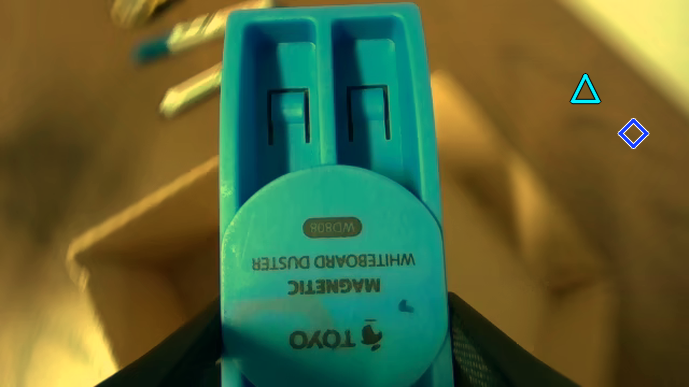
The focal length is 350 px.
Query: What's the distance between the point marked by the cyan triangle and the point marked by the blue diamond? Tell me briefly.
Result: About 0.059 m, straight-line.
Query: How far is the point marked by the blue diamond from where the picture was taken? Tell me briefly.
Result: 0.315 m, roughly.
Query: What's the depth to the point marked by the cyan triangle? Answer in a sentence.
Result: The depth is 0.326 m.
